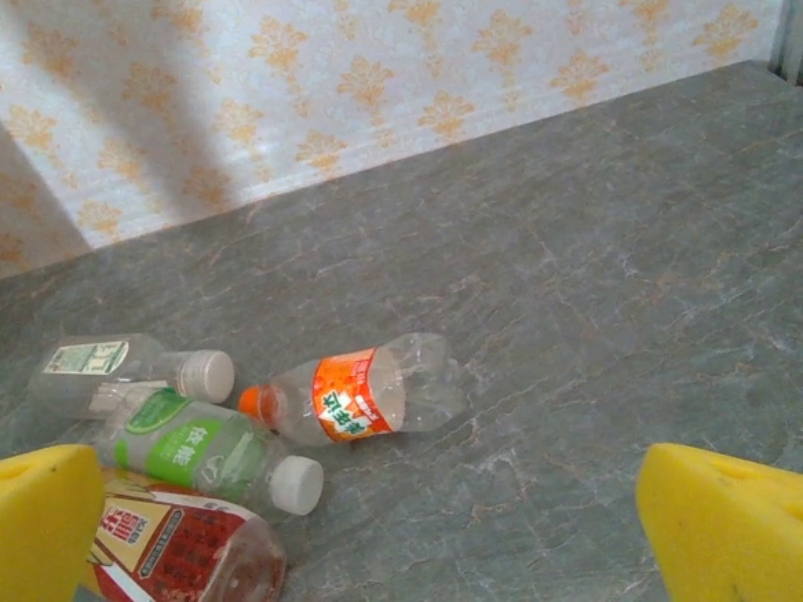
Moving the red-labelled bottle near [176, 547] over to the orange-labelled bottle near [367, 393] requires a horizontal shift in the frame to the right.
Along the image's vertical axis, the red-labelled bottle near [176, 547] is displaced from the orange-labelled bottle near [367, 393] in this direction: down.
